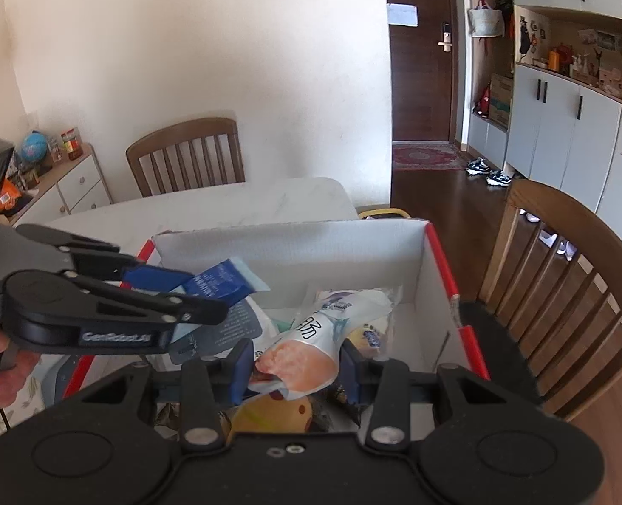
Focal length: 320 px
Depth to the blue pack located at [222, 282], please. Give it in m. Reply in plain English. The range from the camera to the blue pack located at [222, 282] is 0.221 m.
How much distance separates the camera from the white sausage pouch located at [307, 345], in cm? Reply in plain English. Seen from the camera, the white sausage pouch located at [307, 345] lies at a depth of 14.3 cm.
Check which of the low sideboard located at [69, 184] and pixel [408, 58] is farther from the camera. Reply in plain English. Comparing pixel [408, 58] and the low sideboard located at [69, 184], the more distant object is pixel [408, 58].
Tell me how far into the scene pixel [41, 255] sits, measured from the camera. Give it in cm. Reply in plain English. Pixel [41, 255] sits 12.7 cm from the camera.
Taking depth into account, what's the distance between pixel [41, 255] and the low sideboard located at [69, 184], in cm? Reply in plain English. From pixel [41, 255] to the low sideboard located at [69, 184] it is 120.0 cm.
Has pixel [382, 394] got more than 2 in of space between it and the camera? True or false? true
